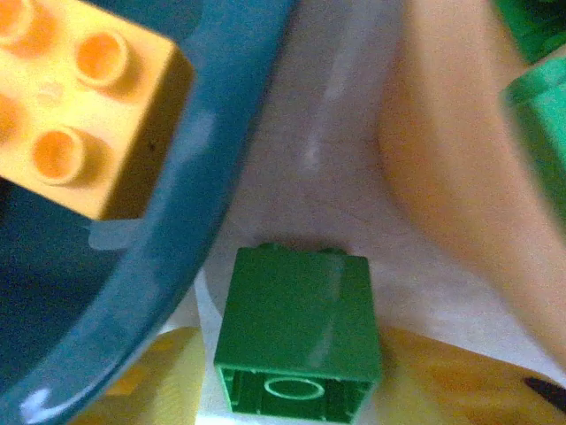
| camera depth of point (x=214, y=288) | 3.8in |
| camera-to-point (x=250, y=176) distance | 3.7in |
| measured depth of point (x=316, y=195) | 3.7in |
